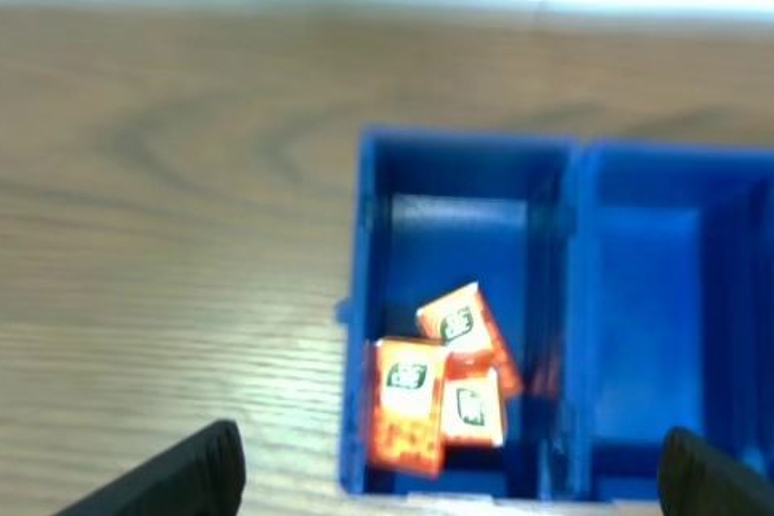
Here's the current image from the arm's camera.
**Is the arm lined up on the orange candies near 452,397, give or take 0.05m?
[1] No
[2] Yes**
[1]

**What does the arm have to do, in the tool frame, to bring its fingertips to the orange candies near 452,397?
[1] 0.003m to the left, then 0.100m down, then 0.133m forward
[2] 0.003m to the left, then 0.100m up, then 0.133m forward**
[1]

